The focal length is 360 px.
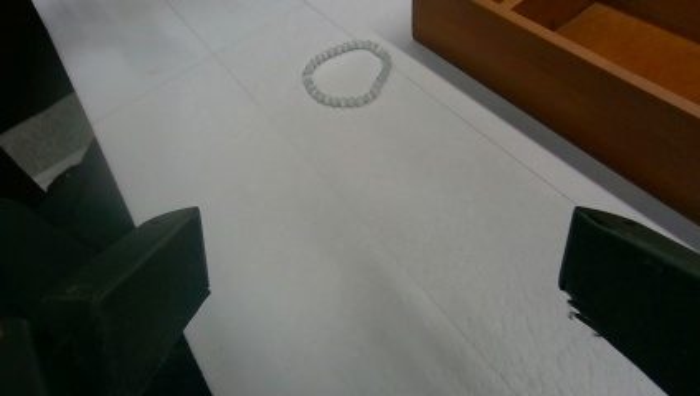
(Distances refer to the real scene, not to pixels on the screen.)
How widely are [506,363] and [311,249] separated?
108mm

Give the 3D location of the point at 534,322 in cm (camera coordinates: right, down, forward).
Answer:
(8.5, 5.8, 16.5)

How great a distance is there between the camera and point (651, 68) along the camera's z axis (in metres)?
0.22

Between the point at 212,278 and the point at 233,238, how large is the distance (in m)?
0.03

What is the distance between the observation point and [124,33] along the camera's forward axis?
1.054ft

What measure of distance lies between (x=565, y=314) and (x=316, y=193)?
0.14 m

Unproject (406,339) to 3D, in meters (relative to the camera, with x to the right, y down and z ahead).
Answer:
(0.027, 0.067, 0.168)

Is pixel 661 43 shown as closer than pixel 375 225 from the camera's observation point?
No

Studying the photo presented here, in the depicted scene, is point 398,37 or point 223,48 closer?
point 398,37

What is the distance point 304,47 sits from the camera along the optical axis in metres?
0.28

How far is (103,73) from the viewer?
11.71 inches

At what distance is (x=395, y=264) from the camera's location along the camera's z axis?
0.612ft

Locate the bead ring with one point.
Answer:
[347, 75]

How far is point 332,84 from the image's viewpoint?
0.840 ft

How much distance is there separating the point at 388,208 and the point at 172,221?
0.14 metres

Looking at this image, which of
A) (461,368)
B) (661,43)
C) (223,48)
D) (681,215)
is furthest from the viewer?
(223,48)

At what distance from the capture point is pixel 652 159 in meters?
0.17

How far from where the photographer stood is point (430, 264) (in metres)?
0.18
